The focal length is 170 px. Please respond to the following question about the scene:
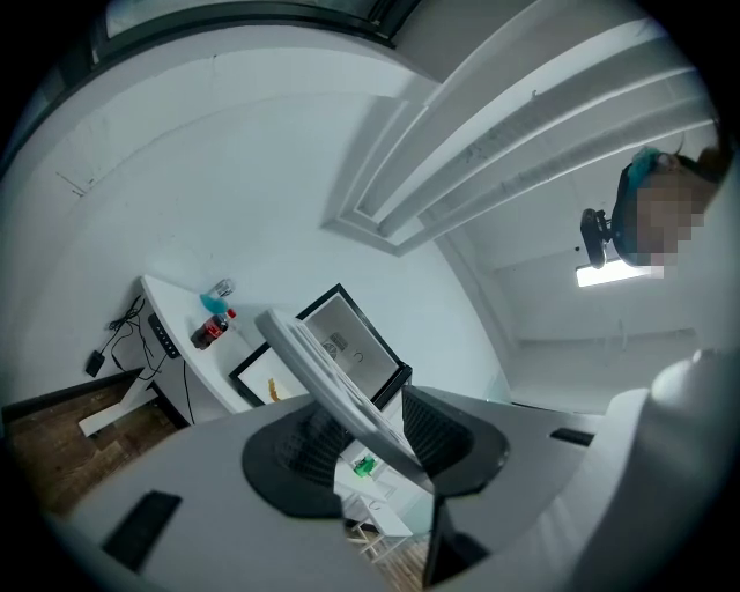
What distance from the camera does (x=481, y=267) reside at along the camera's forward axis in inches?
79.59

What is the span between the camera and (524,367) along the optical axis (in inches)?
81.57

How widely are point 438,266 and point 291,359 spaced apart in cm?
175.7

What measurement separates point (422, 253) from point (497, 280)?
129.1 centimetres

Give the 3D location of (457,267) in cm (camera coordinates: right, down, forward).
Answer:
(94.1, -35.9, 182.4)

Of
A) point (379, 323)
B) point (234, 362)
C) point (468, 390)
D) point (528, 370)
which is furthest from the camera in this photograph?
point (528, 370)

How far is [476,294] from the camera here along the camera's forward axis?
76.45 inches

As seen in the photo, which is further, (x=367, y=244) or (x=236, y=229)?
(x=367, y=244)

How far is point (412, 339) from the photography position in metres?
1.364

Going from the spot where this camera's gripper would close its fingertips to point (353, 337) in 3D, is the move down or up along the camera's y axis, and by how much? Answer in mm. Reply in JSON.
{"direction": "down", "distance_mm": 122}

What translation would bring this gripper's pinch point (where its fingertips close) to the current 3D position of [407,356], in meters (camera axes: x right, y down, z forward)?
(0.263, 0.396, 1.211)

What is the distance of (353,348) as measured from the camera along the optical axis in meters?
0.800

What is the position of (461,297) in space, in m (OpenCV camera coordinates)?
(0.950, -0.021, 1.749)

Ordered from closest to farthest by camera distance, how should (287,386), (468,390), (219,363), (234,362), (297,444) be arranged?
(297,444)
(219,363)
(234,362)
(287,386)
(468,390)

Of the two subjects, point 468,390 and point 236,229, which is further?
point 468,390

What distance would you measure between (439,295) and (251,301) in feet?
4.952

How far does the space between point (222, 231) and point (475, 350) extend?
7.423ft

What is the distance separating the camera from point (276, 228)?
789 mm

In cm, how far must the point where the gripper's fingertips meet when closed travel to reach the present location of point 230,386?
57.5

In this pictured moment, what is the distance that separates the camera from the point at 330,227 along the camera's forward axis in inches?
47.06

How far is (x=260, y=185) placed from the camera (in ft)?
1.516

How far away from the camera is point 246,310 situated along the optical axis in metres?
0.877

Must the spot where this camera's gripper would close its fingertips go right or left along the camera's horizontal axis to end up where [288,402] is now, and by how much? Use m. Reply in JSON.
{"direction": "left", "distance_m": 0.053}

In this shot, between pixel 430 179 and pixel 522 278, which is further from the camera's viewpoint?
pixel 522 278

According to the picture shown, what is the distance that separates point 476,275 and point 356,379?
201.1cm

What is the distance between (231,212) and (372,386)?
81.7 centimetres

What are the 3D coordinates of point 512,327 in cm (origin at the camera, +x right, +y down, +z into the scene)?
(214.7, 43.2, 224.9)
